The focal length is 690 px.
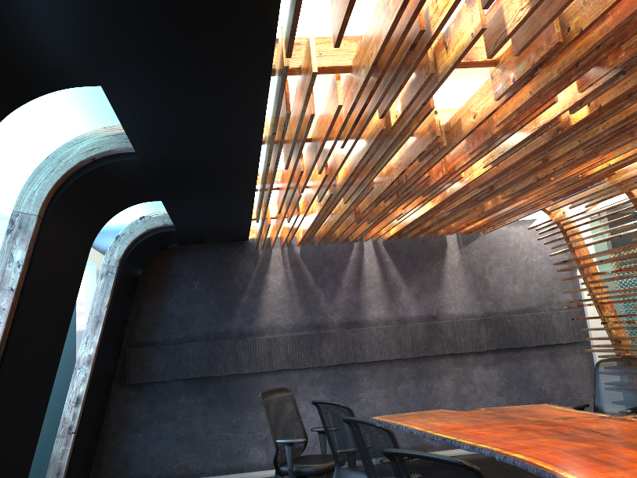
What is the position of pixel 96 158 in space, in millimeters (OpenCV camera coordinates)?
(-1585, -570, 4865)

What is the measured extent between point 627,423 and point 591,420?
37 centimetres

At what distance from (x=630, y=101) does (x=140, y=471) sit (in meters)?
7.55

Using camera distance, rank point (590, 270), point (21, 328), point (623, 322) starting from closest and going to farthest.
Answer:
point (21, 328)
point (623, 322)
point (590, 270)

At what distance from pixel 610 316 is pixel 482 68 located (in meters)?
4.08

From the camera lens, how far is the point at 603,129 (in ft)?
15.8

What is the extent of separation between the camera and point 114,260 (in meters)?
7.92

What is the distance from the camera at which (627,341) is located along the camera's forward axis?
27.9 feet

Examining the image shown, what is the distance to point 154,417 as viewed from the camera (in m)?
9.33

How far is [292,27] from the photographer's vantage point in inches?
106

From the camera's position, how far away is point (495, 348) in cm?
996

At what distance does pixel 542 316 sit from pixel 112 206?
21.6 ft

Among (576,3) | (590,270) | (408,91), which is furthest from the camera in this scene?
(590,270)

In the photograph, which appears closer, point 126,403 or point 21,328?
point 21,328

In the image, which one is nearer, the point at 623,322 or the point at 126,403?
the point at 623,322

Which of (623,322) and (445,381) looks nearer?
(623,322)

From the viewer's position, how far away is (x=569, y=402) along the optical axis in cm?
999

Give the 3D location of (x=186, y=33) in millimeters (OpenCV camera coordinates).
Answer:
(-584, -902, 2937)

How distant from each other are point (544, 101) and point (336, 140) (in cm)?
130

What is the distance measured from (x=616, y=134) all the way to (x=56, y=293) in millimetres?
4405

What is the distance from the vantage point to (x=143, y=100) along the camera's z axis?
12.2 ft

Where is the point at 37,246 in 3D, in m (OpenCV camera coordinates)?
(-1.93, 0.05, 4.75)

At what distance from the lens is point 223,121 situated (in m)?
4.21
